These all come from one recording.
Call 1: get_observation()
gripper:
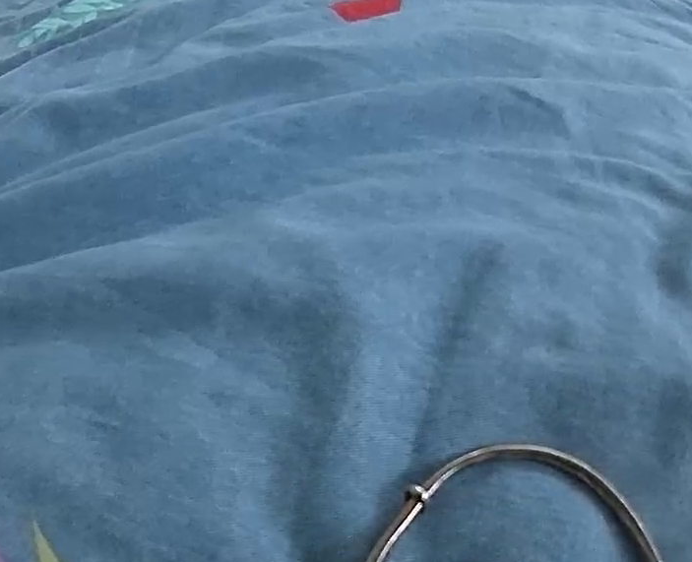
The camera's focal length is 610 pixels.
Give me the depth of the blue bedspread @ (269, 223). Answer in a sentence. The blue bedspread @ (269, 223) appears at a camera distance of 6.5 inches.
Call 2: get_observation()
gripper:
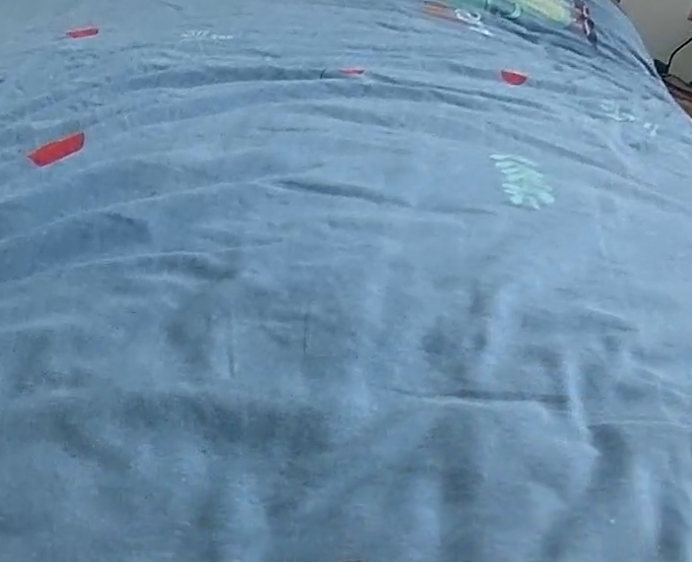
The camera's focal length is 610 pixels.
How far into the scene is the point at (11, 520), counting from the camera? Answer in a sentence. From the lens, the point at (11, 520) is about 7.4 inches away.
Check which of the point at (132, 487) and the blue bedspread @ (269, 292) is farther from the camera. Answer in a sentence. Of the point at (132, 487) and the blue bedspread @ (269, 292), the more distant from the viewpoint is the blue bedspread @ (269, 292).
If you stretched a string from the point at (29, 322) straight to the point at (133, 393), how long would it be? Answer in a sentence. The direct distance between the point at (29, 322) and the point at (133, 393) works out to 2.8 inches.
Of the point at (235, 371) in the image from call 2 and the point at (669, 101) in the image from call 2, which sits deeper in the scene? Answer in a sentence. Out of the point at (235, 371) in the image from call 2 and the point at (669, 101) in the image from call 2, the one further from the camera is the point at (669, 101) in the image from call 2.
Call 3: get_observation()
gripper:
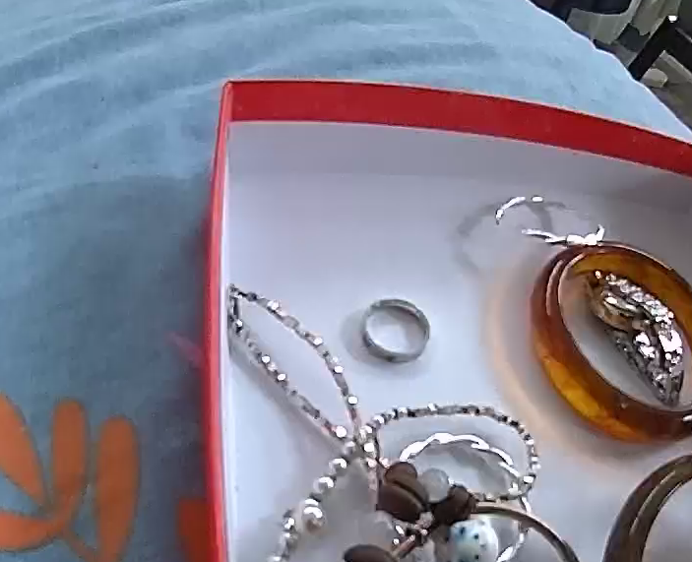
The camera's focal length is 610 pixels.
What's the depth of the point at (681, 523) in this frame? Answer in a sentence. The camera sees the point at (681, 523) at a depth of 5.9 inches.
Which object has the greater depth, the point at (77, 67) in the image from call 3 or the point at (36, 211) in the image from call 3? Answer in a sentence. Of the pair the point at (77, 67) in the image from call 3 and the point at (36, 211) in the image from call 3, the one farther out is the point at (77, 67) in the image from call 3.
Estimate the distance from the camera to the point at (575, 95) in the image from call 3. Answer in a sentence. The point at (575, 95) in the image from call 3 is at a depth of 12.2 inches.
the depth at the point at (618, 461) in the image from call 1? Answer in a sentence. The camera is separated from the point at (618, 461) in the image from call 1 by 4.9 inches.
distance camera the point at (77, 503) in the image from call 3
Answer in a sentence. In camera coordinates, the point at (77, 503) in the image from call 3 has a depth of 5.0 inches.
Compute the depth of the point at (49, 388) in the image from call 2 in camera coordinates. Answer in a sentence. Looking through the camera, the point at (49, 388) in the image from call 2 is about 9.2 inches away.
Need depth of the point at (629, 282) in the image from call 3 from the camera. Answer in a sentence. Measured from the camera, the point at (629, 282) in the image from call 3 is 8.0 inches away.
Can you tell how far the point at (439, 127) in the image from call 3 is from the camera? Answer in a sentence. The point at (439, 127) in the image from call 3 has a depth from the camera of 8.2 inches.
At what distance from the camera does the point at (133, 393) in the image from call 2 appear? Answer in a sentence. The camera's distance to the point at (133, 393) in the image from call 2 comes out to 9.4 inches.
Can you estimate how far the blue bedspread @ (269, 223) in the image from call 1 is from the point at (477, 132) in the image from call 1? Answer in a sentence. A straight line from the point at (477, 132) in the image from call 1 to the blue bedspread @ (269, 223) in the image from call 1 would be 3.5 inches long.
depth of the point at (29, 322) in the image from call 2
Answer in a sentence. The point at (29, 322) in the image from call 2 is at a depth of 10.2 inches.
